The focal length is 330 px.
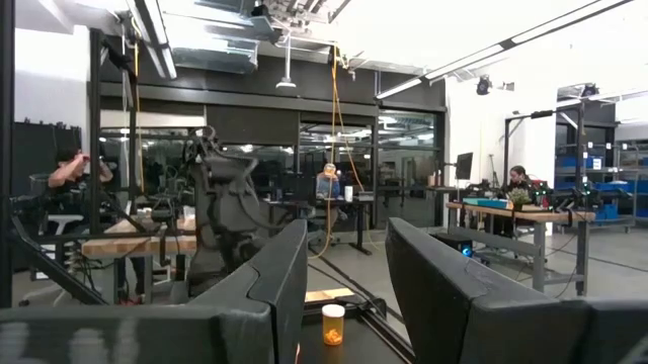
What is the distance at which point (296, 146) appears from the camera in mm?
4958

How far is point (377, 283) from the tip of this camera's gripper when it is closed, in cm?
341.3

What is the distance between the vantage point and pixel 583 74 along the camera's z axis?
174.03 inches

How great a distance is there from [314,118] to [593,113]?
4.35 meters

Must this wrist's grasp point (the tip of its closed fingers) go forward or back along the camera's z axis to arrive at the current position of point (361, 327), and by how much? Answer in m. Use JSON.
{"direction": "forward", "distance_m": 0.618}

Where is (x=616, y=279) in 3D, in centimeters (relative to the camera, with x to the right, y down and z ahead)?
(289.0, 98.8, 320.8)

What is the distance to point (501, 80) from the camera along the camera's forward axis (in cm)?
488.8

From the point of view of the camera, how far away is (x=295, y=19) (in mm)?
3744

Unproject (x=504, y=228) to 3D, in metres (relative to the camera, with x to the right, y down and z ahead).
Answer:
(1.908, 0.509, 3.430)

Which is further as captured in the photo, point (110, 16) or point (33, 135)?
point (110, 16)

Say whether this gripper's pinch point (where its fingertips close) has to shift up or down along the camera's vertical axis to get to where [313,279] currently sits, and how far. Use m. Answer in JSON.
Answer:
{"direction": "down", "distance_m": 1.011}

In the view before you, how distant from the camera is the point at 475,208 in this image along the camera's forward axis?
132.64 inches

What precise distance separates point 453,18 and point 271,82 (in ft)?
8.47

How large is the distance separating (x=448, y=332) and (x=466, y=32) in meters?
4.83

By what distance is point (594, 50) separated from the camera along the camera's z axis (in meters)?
4.05

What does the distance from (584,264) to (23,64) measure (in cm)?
566.5

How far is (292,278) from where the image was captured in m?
0.08

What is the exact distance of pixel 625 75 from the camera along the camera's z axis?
4.32 meters

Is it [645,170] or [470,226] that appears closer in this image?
[470,226]

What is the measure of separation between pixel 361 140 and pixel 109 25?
3.58 meters

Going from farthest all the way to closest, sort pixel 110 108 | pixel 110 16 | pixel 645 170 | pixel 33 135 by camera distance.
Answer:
pixel 645 170 > pixel 110 108 > pixel 110 16 > pixel 33 135

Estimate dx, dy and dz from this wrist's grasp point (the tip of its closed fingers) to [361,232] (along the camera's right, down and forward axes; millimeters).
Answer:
(550, 731, 4591)

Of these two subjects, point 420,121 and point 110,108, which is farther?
point 420,121

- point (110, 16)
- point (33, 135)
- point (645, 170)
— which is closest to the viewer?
point (33, 135)

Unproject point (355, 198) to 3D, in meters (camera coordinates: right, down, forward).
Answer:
(0.408, 0.236, 4.051)

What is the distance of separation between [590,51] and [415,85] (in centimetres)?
227.4

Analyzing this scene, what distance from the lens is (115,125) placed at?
13.921ft
